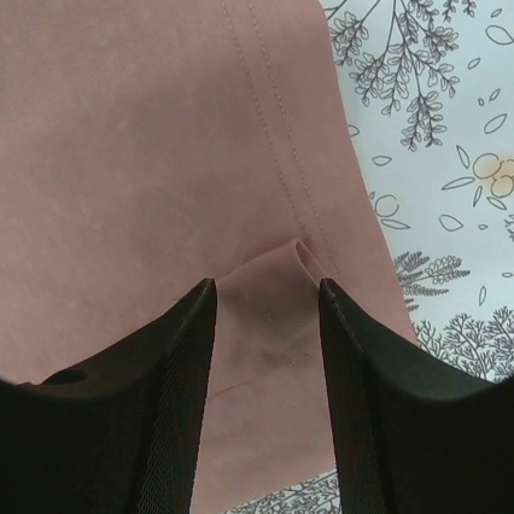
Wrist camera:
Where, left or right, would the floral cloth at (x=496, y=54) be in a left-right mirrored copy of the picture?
Left
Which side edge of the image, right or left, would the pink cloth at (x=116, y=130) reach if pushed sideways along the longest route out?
Right
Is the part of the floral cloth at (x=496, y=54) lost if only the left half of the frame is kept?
Yes
